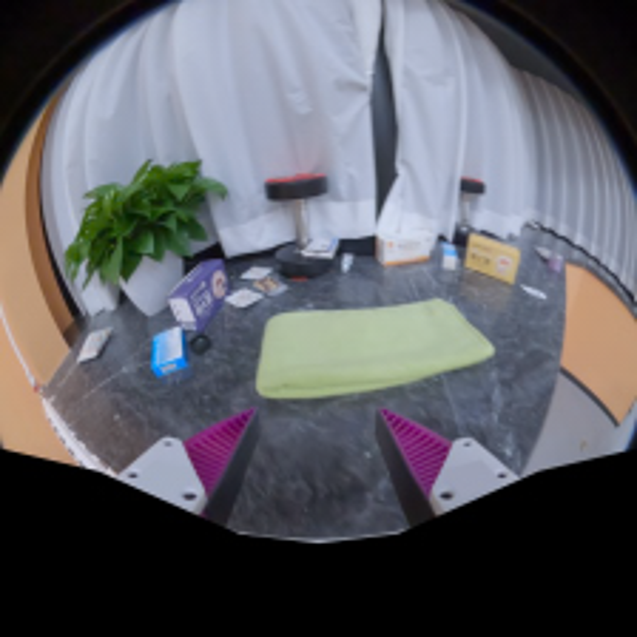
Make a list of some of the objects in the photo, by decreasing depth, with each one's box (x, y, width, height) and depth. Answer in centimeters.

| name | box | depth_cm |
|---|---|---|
| small white card | [242, 267, 31, 15] | 70.2 |
| black red stool | [452, 176, 34, 71] | 67.3 |
| white orange box | [375, 230, 60, 37] | 66.6 |
| small white card | [225, 290, 39, 17] | 59.9 |
| yellow box | [464, 233, 56, 51] | 56.8 |
| black red stool | [264, 173, 69, 106] | 51.6 |
| purple box | [168, 259, 60, 74] | 51.2 |
| black ring | [191, 333, 19, 22] | 46.6 |
| blue box | [151, 327, 37, 51] | 42.2 |
| green potted plant | [65, 159, 163, 157] | 41.3 |
| green folded towel | [256, 299, 239, 99] | 38.9 |

